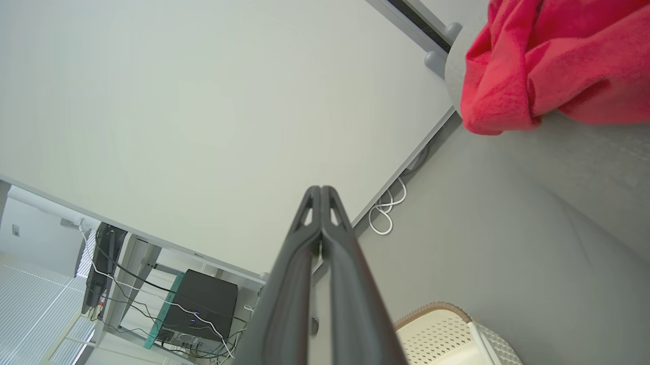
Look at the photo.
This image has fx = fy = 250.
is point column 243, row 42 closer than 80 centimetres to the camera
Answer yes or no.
Yes.

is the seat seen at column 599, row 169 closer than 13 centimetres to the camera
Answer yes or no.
No.

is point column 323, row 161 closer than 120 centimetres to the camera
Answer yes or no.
Yes.

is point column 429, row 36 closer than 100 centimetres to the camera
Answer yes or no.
Yes.

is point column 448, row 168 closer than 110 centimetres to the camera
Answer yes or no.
Yes.

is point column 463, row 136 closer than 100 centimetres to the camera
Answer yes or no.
Yes.

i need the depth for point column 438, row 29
59.9 centimetres.

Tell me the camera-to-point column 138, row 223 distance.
82.9 centimetres.

